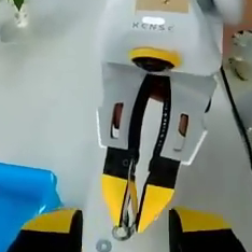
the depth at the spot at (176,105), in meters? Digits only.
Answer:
0.158
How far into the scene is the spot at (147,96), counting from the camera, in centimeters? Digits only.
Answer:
17.5
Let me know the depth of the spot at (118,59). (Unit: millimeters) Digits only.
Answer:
132
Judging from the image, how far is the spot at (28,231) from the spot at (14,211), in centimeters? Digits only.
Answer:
17.4
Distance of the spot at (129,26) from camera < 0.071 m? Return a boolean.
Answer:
false
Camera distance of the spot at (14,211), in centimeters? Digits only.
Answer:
23.1
